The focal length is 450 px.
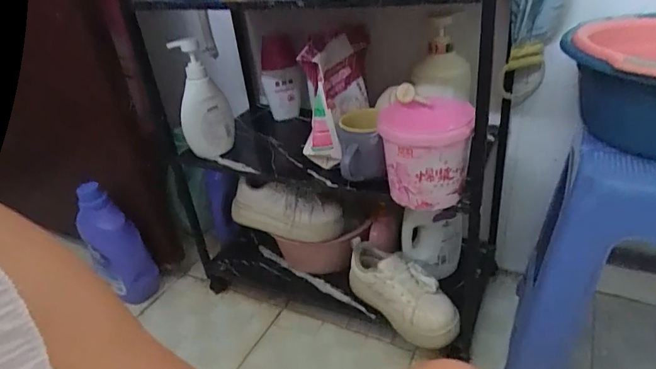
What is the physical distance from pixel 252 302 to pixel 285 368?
17.9cm

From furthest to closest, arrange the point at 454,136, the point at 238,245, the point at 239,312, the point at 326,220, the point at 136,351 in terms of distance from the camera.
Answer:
the point at 238,245 > the point at 239,312 > the point at 326,220 > the point at 454,136 > the point at 136,351

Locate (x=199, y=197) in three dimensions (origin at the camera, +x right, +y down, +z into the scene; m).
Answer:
(-0.336, 0.034, 1.168)

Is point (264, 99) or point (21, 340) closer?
point (21, 340)

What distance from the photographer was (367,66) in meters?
0.815

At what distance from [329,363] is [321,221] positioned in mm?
270

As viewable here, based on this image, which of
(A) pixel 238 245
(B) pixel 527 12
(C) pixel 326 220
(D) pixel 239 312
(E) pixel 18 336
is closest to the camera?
(E) pixel 18 336

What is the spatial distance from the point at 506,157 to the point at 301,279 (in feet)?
1.677

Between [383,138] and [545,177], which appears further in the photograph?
[545,177]

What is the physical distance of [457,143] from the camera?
1.970 ft

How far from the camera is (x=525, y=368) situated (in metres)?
0.733

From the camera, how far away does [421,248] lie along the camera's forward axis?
2.947ft

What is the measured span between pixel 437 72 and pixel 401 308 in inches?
16.18

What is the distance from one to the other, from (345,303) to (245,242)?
12.69 inches

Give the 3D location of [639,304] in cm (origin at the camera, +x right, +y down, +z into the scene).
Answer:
(63.8, 24.6, 91.4)

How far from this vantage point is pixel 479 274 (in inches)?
36.40

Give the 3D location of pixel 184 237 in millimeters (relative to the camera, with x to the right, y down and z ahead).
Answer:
(-364, 133, 1129)

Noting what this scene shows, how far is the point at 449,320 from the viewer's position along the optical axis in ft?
2.475

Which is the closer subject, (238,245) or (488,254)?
(488,254)

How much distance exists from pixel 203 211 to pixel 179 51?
0.540 metres

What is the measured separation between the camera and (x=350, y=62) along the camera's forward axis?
83.3 cm

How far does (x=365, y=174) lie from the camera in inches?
29.73

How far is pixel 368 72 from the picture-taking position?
833mm
